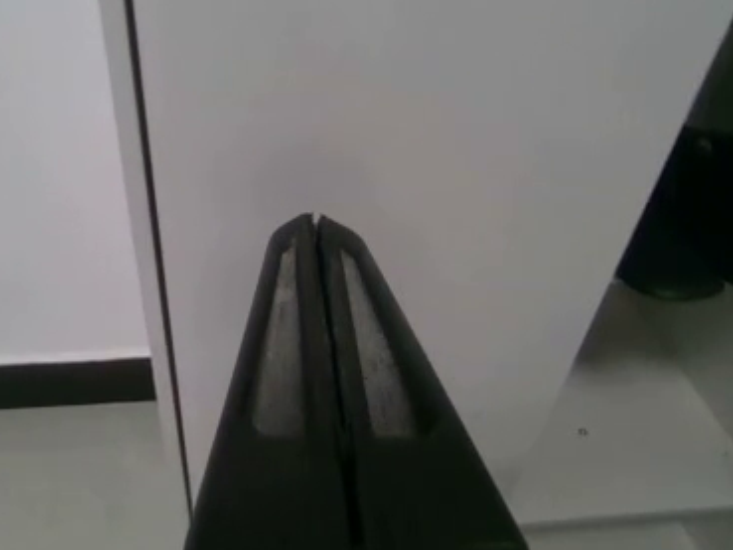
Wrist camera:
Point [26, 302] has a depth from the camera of 0.587 m.
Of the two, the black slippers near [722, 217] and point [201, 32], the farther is the black slippers near [722, 217].
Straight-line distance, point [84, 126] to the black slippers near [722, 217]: 0.460 m.
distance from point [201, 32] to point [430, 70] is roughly 0.083 m
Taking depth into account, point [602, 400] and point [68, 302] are 0.498 m apart.
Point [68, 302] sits 0.597 m from the camera.
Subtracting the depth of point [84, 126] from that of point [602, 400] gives 0.124 m.
